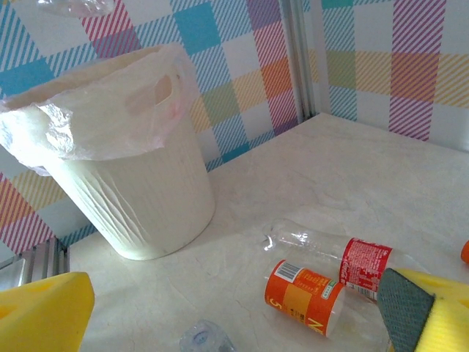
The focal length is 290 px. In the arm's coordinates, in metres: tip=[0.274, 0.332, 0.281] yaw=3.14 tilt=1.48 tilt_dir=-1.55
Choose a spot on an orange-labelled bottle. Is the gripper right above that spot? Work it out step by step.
Orange-labelled bottle: at (304, 297)
Where the gripper would land: below the image
Gap right in the image ≈ 0.026 m
Gap up in the image ≈ 0.134 m
Image right, in the arm's axes = (cos(yaw), sin(yaw)) = (cos(3.14), sin(3.14)) = (-1.000, 0.002)
Image up, in the arm's axes = (-sin(yaw), cos(yaw)) = (-0.002, -1.000)
Move = gap right * image right + gap up * image up = 0.026 * (-1.000, 0.002) + 0.134 * (-0.002, -1.000) = (-0.026, -0.134) m
New position = tip + move = (0.274, 0.332) + (-0.026, -0.134) = (0.248, 0.198) m
Distance to move = sqrt((-0.026)^2 + (-0.134)^2) = 0.136 m
Lined up (within 0.02 m)? 0.136 >= 0.02, so no
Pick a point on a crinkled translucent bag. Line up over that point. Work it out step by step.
Crinkled translucent bag: at (96, 125)
Where the gripper would land: below the image
Gap right in the image ≈ -0.163 m
Gap up in the image ≈ 0.251 m
Image right, in the arm's axes = (cos(yaw), sin(yaw)) = (cos(3.14), sin(3.14)) = (-1.000, 0.002)
Image up, in the arm's axes = (-sin(yaw), cos(yaw)) = (-0.002, -1.000)
Move = gap right * image right + gap up * image up = -0.163 * (-1.000, 0.002) + 0.251 * (-0.002, -1.000) = (0.162, -0.251) m
New position = tip + move = (0.274, 0.332) + (0.162, -0.251) = (0.436, 0.081) m
Distance to move = sqrt(0.162^2 + (-0.251)^2) = 0.299 m
Lined up before moving (within 0.02 m)? 0.299 >= 0.02, so no
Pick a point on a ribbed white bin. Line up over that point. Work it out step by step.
Ribbed white bin: at (140, 191)
Where the gripper would land: below the image
Gap right in the image ≈ -0.171 m
Gap up in the image ≈ 0.286 m
Image right, in the arm's axes = (cos(yaw), sin(yaw)) = (cos(3.14), sin(3.14)) = (-1.000, 0.002)
Image up, in the arm's axes = (-sin(yaw), cos(yaw)) = (-0.002, -1.000)
Move = gap right * image right + gap up * image up = -0.171 * (-1.000, 0.002) + 0.286 * (-0.002, -1.000) = (0.170, -0.286) m
New position = tip + move = (0.274, 0.332) + (0.170, -0.286) = (0.444, 0.046) m
Distance to move = sqrt(0.170^2 + (-0.286)^2) = 0.333 m
Lined up before moving (within 0.02 m)? 0.333 >= 0.02, so no
